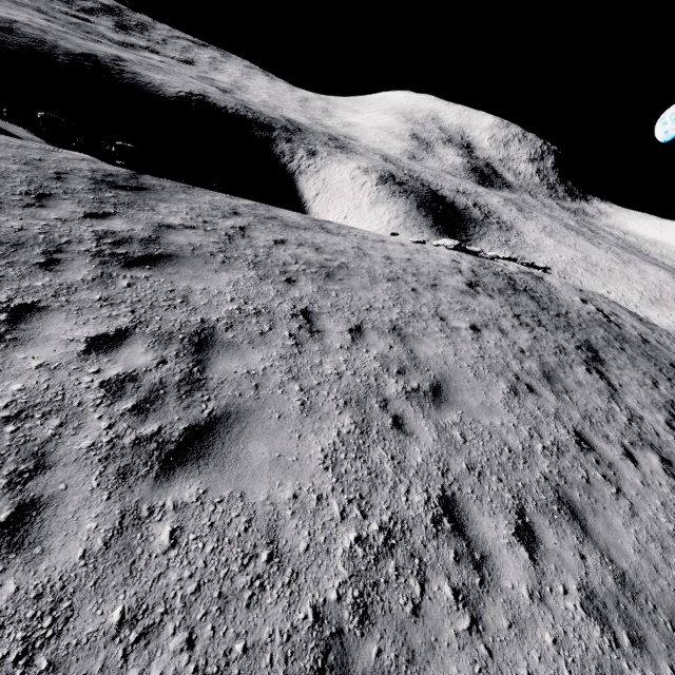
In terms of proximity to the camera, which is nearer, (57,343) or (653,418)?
(57,343)

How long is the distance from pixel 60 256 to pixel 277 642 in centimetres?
609

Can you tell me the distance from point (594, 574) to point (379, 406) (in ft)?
10.6

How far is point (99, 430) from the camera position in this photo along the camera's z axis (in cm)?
337

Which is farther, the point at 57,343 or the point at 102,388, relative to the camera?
the point at 57,343

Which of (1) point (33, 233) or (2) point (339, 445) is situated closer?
(2) point (339, 445)

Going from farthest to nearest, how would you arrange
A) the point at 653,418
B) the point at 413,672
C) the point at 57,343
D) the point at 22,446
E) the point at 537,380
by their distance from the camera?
1. the point at 653,418
2. the point at 537,380
3. the point at 57,343
4. the point at 22,446
5. the point at 413,672

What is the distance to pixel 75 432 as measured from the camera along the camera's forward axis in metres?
3.27

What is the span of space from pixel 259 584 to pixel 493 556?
2.60m

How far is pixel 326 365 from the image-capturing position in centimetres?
553

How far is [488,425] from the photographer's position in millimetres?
5750

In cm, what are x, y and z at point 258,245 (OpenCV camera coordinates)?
(-201, -236, 863)

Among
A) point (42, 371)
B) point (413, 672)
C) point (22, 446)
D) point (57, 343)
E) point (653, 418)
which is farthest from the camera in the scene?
point (653, 418)

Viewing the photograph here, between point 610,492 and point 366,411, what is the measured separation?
13.9ft

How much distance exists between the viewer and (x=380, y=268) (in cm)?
1055

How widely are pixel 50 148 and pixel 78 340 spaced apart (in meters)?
10.3

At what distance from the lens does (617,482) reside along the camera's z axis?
18.7 feet

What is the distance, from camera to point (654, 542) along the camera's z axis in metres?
4.85

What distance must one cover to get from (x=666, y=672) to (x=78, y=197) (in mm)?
11626

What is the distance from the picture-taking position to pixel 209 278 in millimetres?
6449

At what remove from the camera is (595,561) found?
4203mm

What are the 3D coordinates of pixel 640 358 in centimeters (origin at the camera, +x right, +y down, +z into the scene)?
(1131, 77, 1259)

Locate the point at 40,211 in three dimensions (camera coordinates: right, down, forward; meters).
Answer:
(-5.54, -2.35, 6.30)
